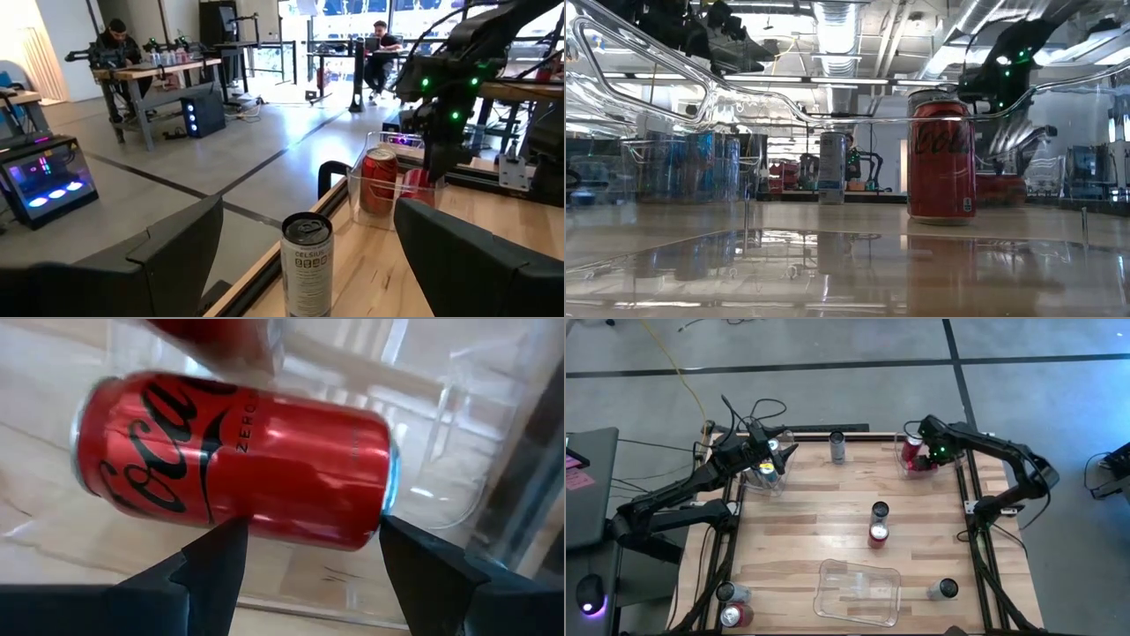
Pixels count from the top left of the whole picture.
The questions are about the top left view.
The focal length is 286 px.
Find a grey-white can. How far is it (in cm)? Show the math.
Position in the image: (307, 264)
Edge pixels: (282, 264), (332, 264)
Size in the image = 332 - 282 = 50 px
Actual size ~ 5.4 cm
Distance = focal length * actual size / size in the image = 286 * 5.4 / 50 = 30.9 cm
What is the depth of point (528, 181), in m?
0.62
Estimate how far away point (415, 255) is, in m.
0.09
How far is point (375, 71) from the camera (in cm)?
403.1
